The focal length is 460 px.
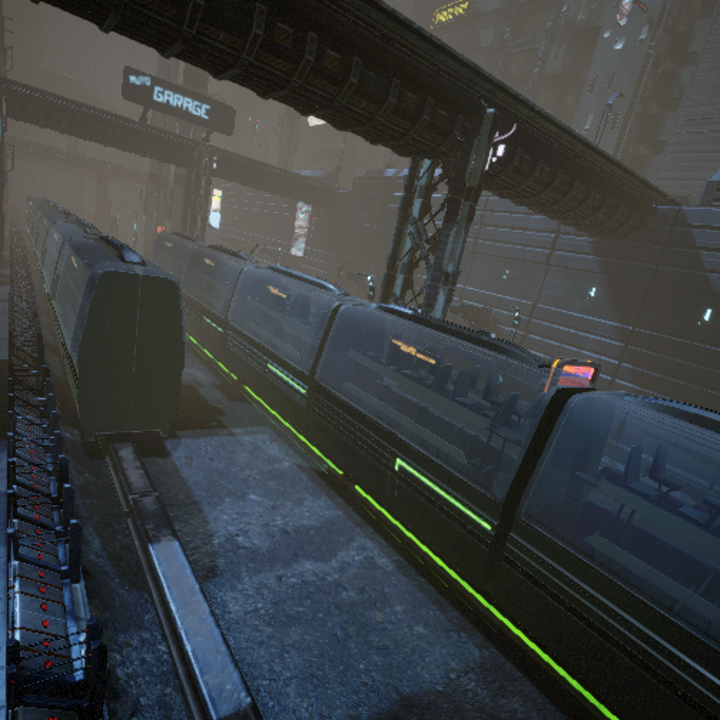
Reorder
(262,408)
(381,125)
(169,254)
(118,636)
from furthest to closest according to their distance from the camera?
(169,254)
(262,408)
(381,125)
(118,636)

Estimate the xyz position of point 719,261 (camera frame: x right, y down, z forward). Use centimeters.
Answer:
(1641, -445, 2113)

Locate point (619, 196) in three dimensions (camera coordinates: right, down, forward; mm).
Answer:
(11721, -7308, 21182)

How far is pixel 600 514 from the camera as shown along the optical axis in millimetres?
10238

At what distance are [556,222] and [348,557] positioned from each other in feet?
78.6

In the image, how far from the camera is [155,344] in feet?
43.8

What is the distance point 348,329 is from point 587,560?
9.92 m

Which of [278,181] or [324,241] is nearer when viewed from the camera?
[278,181]

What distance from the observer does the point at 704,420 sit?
7570 millimetres

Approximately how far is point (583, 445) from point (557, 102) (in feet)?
146

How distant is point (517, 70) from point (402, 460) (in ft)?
156

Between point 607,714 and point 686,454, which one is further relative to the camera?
point 686,454

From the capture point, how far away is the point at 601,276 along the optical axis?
83.8 ft

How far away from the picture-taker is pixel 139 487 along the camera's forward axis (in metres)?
11.7

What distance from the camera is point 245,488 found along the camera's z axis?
13994 mm

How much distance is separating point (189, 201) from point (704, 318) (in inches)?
1491

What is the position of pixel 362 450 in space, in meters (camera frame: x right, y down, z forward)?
(0.08, 2.68, 13.28)

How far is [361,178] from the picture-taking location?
44.5m

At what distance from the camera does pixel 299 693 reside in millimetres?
7770

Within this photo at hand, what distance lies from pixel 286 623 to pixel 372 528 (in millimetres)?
4510

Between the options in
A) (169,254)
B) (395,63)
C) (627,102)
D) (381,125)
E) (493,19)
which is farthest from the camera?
(493,19)

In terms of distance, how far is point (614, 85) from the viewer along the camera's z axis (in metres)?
38.1

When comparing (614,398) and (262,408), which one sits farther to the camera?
(262,408)
